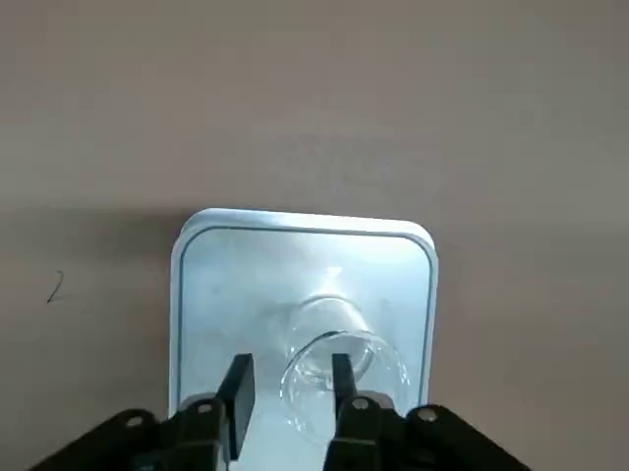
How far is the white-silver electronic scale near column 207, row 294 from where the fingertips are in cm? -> Roughly 6.9 centimeters.
